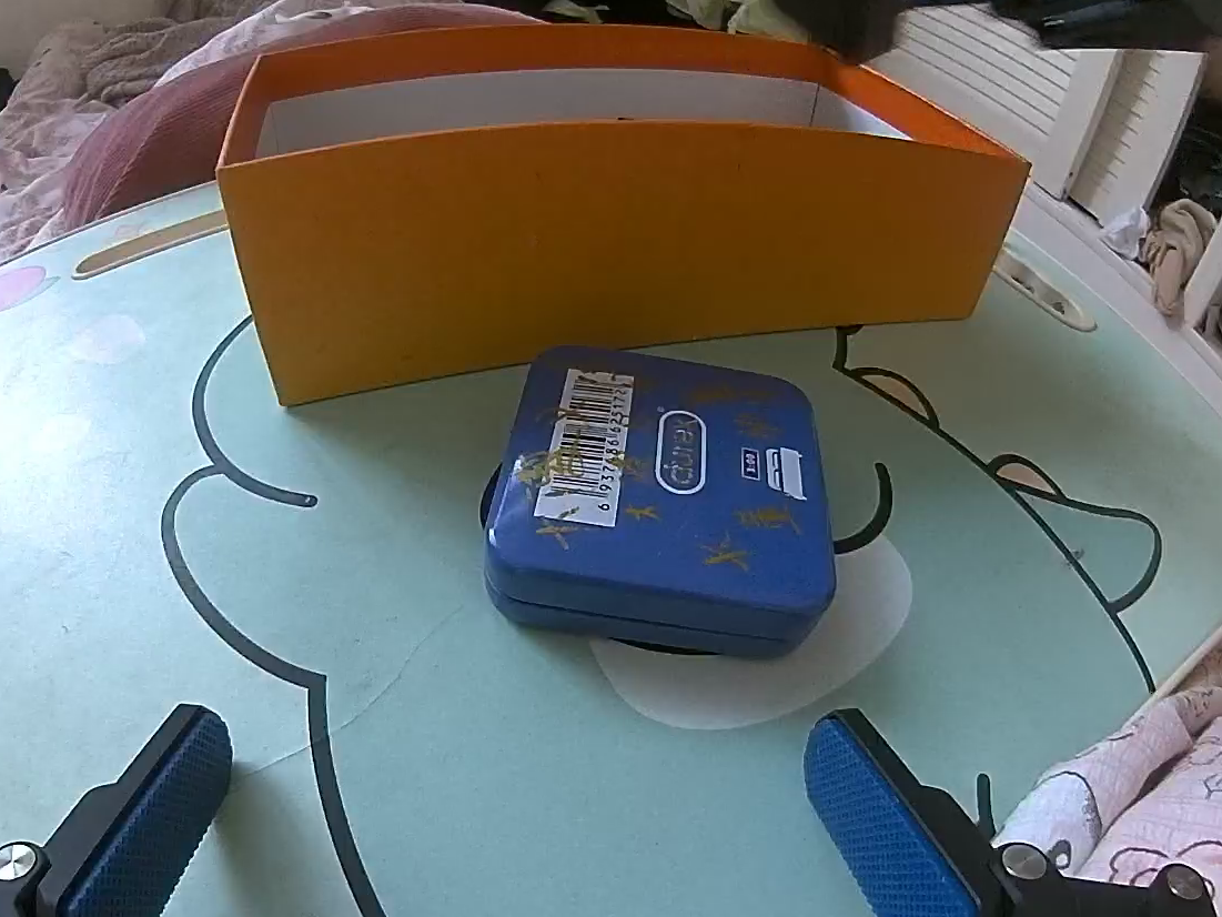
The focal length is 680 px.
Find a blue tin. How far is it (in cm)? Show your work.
Position in the image: (657, 504)
Edge pixels: (497, 474), (829, 529)
Apparent span = √((829 - 497)² + (529 - 474)²) = 337 px
Actual span ≈ 6.4 cm
Depth = focal length × actual span / apparent span = 680 × 6.4 / 337 = 12.9 cm
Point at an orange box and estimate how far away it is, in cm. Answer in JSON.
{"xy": [465, 199], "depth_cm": 13.6}
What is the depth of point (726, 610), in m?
0.11
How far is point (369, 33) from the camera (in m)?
0.28
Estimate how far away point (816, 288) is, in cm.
17.9
